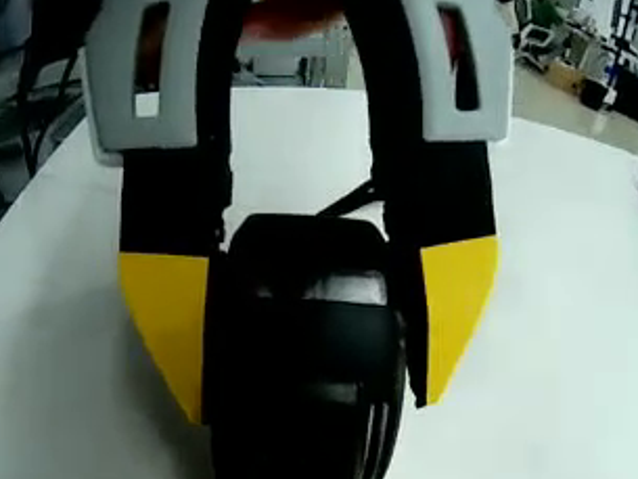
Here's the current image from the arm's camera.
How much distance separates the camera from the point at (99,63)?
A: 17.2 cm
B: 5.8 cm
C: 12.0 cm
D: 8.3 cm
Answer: D
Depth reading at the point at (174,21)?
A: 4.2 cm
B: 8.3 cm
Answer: B
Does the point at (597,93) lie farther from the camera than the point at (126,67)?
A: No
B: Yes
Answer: B
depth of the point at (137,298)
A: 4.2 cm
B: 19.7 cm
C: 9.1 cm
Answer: C
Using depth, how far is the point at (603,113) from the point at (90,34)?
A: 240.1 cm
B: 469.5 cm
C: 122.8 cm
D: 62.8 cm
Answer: B
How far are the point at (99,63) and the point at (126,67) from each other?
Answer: 0.7 cm
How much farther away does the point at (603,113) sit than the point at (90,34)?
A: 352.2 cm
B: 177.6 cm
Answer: A
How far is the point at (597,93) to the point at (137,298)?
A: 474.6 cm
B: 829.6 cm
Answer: A
